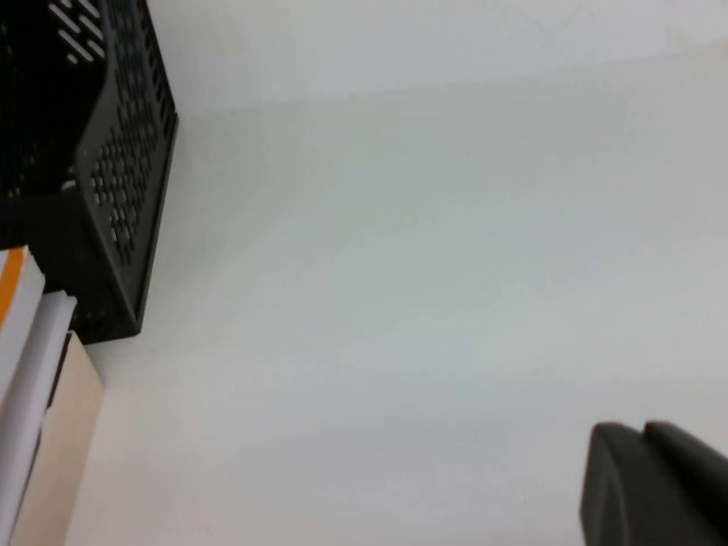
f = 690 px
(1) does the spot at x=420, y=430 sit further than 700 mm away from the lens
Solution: no
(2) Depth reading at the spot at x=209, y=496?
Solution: 297 mm
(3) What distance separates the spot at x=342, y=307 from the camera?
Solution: 381 mm
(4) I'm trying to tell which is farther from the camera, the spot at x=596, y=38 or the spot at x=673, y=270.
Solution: the spot at x=596, y=38
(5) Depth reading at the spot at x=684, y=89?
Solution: 540 mm
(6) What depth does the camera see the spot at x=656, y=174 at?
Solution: 455 mm
